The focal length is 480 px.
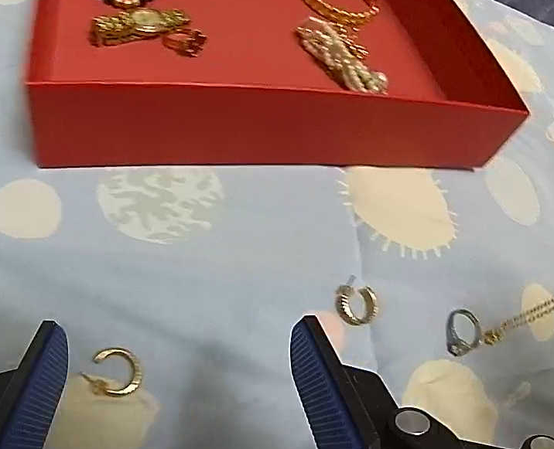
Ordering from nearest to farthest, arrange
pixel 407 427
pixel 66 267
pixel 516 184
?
1. pixel 407 427
2. pixel 66 267
3. pixel 516 184

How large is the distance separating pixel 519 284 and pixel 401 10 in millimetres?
206

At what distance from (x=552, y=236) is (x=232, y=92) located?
0.22 metres

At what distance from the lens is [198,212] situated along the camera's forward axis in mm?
194

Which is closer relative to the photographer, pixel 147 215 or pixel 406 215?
pixel 147 215

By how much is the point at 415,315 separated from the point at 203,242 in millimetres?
98

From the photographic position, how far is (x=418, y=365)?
0.19 m

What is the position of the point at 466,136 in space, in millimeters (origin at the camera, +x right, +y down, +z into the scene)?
(99, -44, 232)

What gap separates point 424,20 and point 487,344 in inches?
8.32

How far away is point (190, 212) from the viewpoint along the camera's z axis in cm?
19.2

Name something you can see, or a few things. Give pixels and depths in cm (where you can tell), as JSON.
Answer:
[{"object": "silver ring", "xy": [461, 331]}, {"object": "gold watch", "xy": [136, 24], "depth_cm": 23.0}, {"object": "gold hoop earring", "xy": [115, 373]}, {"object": "red tray", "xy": [256, 133], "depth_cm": 19.4}]

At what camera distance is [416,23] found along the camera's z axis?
1.004 ft

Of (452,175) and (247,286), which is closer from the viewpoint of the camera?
(247,286)

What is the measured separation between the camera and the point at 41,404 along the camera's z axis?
3.37 inches

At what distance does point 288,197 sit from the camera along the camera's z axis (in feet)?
0.70

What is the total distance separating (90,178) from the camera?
18.4cm

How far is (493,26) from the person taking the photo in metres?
0.40

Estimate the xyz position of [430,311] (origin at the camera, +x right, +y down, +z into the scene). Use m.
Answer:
(0.071, 0.039, 0.208)
